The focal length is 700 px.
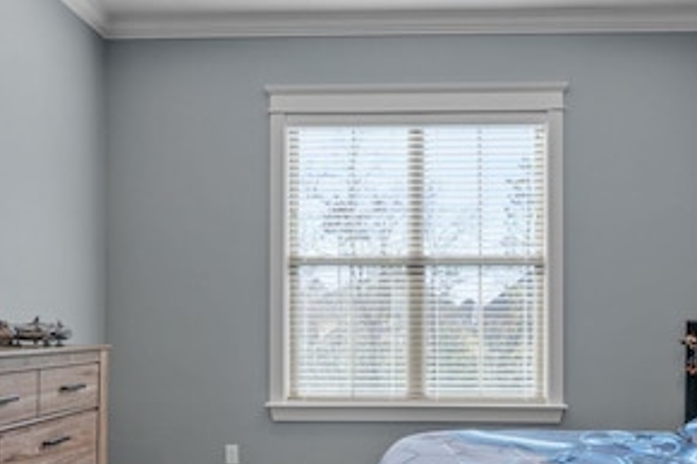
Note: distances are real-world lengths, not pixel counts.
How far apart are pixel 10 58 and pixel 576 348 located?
10.3 feet

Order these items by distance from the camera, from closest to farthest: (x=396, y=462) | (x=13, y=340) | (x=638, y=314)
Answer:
(x=396, y=462)
(x=13, y=340)
(x=638, y=314)

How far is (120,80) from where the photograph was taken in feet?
14.0

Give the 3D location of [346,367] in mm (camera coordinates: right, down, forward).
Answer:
(-2, 784, 3916)

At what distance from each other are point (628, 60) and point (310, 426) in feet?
8.94

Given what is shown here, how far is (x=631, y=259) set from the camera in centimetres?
378

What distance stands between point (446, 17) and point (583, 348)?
1985 mm

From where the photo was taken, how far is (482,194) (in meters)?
3.94

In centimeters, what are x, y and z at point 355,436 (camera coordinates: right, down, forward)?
(5, 117, 383)

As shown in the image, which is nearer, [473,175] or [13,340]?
[13,340]

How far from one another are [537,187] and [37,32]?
2652mm

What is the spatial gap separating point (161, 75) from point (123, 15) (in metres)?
0.37

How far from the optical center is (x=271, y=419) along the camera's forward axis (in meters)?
3.89

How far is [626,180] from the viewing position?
3.84 meters

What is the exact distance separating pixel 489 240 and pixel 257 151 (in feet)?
4.64

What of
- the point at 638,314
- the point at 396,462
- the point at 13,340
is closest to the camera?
the point at 396,462

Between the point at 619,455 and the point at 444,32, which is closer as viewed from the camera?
the point at 619,455

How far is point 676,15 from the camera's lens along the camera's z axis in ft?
12.7

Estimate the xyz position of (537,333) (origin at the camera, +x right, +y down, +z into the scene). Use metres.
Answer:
(1.08, 0.58, 3.81)

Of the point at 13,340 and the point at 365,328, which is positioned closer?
the point at 13,340

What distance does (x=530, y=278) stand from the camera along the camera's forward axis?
3.86 metres

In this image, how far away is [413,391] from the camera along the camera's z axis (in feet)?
12.6

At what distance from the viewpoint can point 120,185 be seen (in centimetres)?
419
